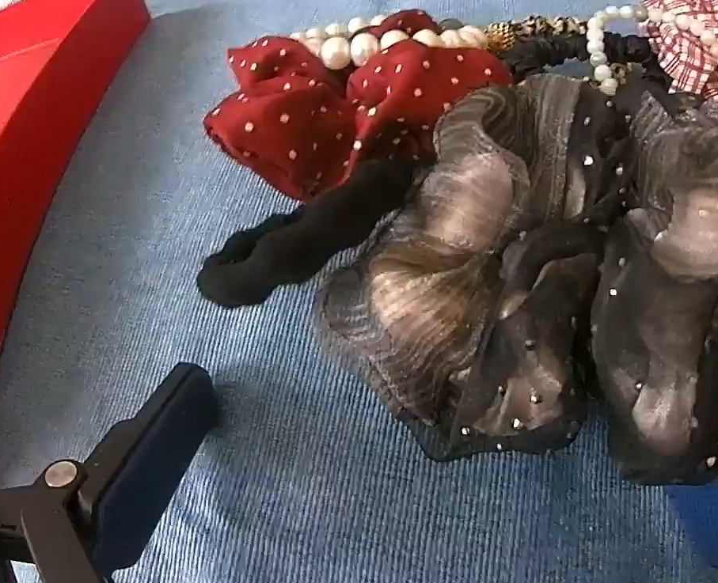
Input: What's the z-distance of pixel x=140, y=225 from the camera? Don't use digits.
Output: one hundred forty-three millimetres
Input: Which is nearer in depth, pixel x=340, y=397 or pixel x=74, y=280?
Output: pixel x=340, y=397
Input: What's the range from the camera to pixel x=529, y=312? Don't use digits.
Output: seventy-six millimetres
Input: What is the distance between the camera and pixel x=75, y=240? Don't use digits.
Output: one hundred forty-five millimetres
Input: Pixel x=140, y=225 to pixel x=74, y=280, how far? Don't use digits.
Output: twenty-nine millimetres
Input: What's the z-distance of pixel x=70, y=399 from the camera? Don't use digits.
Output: one hundred eighteen millimetres
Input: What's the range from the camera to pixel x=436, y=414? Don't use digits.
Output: eighty-four millimetres
